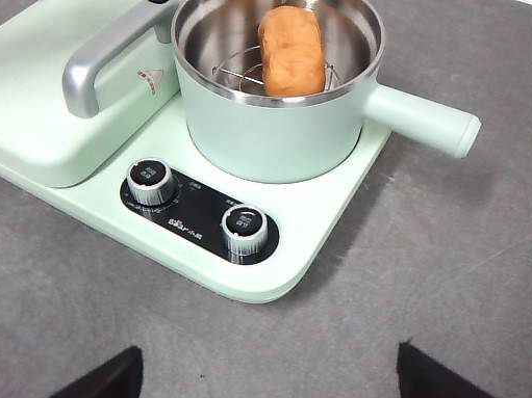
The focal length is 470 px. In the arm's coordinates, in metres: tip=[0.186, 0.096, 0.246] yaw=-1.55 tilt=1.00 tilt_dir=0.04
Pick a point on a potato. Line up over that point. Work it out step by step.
Potato: at (292, 49)
Spot straight below the gripper: below the image
Offset right in the image ≈ 0.012 m
Offset up in the image ≈ 0.273 m
Image right, in the arm's axes = (cos(yaw), sin(yaw)) = (cos(-1.55), sin(-1.55)) = (0.021, -1.000)
Image up, in the arm's axes = (-sin(yaw), cos(yaw)) = (1.000, 0.021)
Move = offset right × image right + offset up × image up = 0.012 × (0.021, -1.000) + 0.273 × (1.000, 0.021) = (0.273, -0.006) m
Target = tip + move = (0.186, 0.096) + (0.273, -0.006) = (0.459, 0.090) m
Distance to move = √(0.273² + (-0.006)²) = 0.273 m
Lined up already (within 0.02 m)? 0.273 ≥ 0.02, so no
